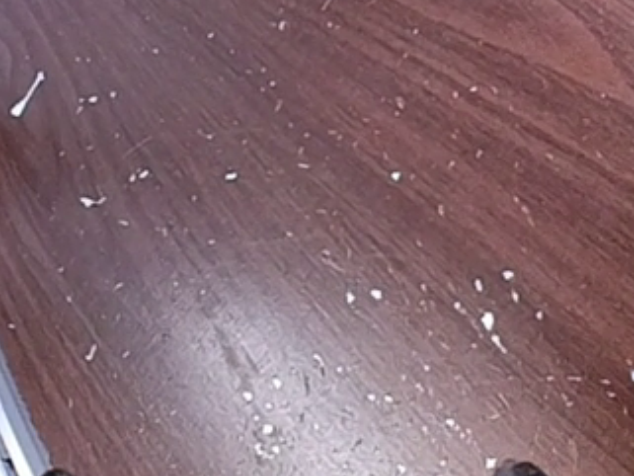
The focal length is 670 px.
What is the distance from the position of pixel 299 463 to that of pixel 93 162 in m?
0.180

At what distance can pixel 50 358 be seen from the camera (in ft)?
0.979

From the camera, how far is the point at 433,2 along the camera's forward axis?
0.243 metres

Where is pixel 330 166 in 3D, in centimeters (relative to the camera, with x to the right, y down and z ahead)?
(0.5, -2.6, 24.9)

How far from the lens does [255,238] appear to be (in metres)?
0.257

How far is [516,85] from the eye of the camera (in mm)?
219

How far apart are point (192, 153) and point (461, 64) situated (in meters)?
0.121

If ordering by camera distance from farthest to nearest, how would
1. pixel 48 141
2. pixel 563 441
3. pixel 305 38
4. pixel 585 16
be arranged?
pixel 48 141, pixel 305 38, pixel 585 16, pixel 563 441

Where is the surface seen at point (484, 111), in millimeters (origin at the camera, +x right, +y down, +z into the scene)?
(58, -42, 223)

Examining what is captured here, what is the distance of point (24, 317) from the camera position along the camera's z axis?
31.6cm

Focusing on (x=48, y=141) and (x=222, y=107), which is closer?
(x=222, y=107)

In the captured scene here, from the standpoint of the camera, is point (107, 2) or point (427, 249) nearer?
point (427, 249)

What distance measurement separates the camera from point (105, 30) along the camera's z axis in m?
0.343

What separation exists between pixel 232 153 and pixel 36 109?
15.4 cm

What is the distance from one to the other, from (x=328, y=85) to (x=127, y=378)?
5.76 inches

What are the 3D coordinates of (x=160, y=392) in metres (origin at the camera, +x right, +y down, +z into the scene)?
(-0.062, 0.063, 0.262)

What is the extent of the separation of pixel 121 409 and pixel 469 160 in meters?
0.172

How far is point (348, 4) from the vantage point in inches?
10.35

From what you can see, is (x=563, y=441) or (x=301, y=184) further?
(x=301, y=184)

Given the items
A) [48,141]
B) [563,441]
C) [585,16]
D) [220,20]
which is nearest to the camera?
[563,441]

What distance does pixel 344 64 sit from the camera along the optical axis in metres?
0.257

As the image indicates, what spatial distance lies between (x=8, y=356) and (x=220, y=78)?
0.580 ft

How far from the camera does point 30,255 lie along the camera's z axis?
0.325 metres
